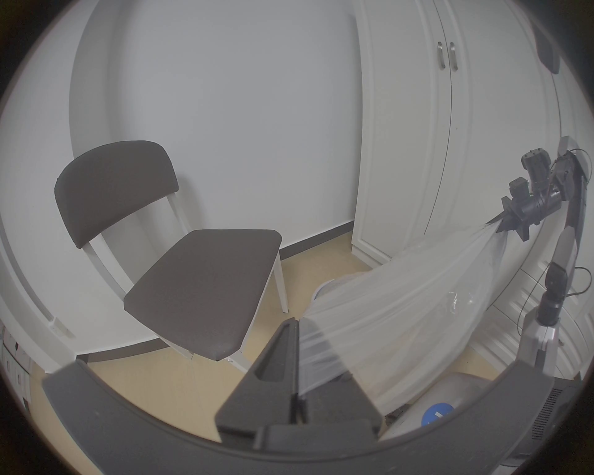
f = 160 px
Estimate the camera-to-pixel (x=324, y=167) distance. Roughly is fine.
About 35 inches.
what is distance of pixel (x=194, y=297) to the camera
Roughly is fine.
About 12 inches from the camera.
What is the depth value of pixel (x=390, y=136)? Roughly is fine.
21 inches, roughly.
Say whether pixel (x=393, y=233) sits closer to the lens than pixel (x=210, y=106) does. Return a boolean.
false
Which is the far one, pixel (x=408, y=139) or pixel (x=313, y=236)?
Pixel (x=313, y=236), by depth.
